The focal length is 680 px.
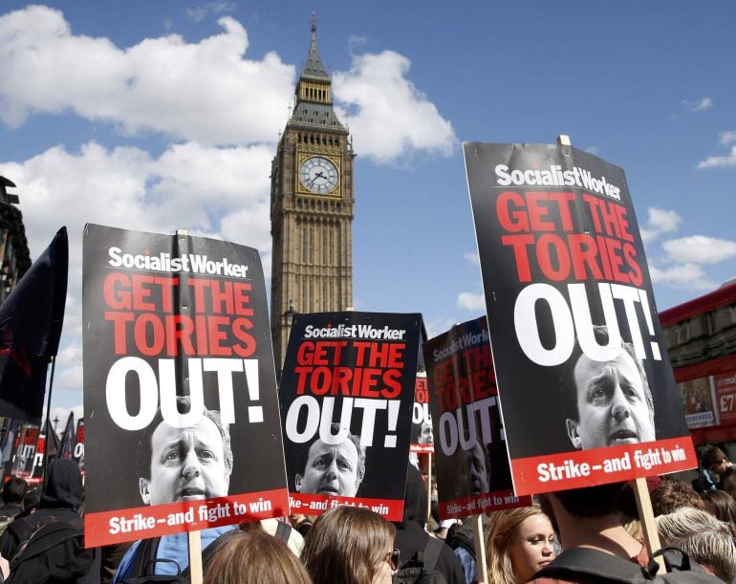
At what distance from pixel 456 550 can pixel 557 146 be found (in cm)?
267

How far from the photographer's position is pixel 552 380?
8.12 feet

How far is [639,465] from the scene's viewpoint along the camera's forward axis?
2439 millimetres

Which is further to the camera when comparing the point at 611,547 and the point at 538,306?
the point at 538,306

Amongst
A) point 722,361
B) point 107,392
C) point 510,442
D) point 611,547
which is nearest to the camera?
point 611,547

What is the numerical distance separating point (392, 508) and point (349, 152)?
188ft

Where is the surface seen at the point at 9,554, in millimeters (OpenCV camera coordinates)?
(-2431, 1781, 4590)

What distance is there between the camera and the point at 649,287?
287 cm

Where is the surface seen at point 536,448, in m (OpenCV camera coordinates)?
(0.59, 0.55, 2.39)

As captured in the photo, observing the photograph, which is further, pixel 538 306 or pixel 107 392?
pixel 107 392

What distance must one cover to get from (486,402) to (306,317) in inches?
72.4

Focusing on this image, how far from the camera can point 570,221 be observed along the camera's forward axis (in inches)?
109

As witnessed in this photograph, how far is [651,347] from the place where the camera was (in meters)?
2.71

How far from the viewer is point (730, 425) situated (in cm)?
899

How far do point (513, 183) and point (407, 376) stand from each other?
2.70 m

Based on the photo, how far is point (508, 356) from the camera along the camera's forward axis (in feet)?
8.09

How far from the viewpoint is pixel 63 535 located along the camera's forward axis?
338cm

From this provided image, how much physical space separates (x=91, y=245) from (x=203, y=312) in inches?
25.2

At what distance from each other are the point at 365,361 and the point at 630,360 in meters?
2.93

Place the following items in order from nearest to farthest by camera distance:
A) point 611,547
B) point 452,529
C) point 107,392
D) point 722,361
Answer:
point 611,547, point 107,392, point 452,529, point 722,361

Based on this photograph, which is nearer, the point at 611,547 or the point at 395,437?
the point at 611,547

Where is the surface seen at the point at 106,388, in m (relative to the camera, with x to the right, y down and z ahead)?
(-1.19, 0.44, 3.09)

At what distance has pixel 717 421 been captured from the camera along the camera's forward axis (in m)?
9.16
